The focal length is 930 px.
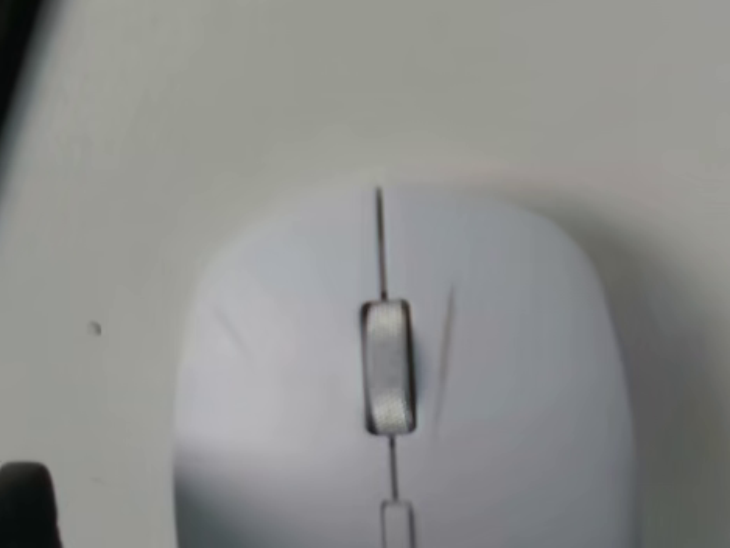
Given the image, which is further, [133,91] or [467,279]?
[133,91]

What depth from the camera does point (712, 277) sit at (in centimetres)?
14.7

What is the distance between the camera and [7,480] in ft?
0.365

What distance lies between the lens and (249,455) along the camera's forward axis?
0.125m

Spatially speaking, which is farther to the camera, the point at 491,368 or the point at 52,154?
the point at 52,154

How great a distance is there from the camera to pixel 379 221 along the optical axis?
12.4cm

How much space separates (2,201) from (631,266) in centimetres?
10.1

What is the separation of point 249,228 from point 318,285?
0.100ft

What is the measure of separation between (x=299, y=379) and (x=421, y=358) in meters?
0.016

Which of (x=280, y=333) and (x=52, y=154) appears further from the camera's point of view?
(x=52, y=154)

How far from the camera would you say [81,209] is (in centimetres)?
15.3

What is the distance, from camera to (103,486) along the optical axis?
0.543 ft

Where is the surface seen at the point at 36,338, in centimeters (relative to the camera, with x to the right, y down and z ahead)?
(-5.4, 1.1, 15.9)

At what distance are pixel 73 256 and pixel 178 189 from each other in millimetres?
21

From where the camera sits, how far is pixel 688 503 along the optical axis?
158 mm

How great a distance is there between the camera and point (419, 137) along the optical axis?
0.146m

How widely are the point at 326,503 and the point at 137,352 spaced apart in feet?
0.165

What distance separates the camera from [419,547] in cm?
12.4

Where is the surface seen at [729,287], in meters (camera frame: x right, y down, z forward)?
(0.058, 0.002, 0.148)

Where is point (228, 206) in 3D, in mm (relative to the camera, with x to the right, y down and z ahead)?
(-22, -11, 151)

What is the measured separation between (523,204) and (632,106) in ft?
0.073
